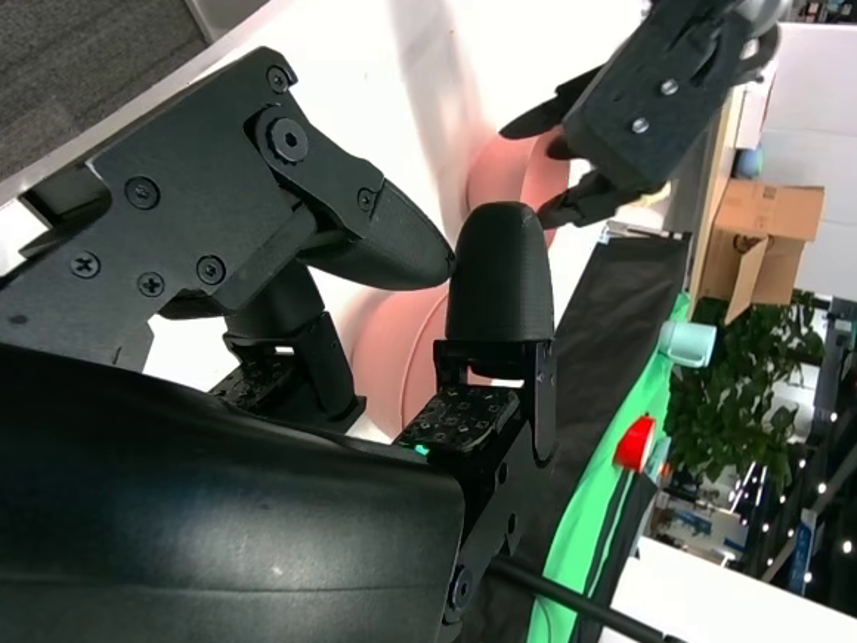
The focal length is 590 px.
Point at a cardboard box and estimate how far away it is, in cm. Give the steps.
Position in the image: (763, 226)
Opposite edges: (740, 314), (776, 186)
Span in the image = √((776 − 740)² + (314 − 186)²) = 133 px
Physical span ≈ 45.9 cm
Distance from the camera = focal length × physical span ÷ span in the image = 590 × 45.9 ÷ 133 = 203.6 cm
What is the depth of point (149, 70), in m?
0.849
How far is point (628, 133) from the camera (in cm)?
23.4
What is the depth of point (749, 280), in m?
2.029
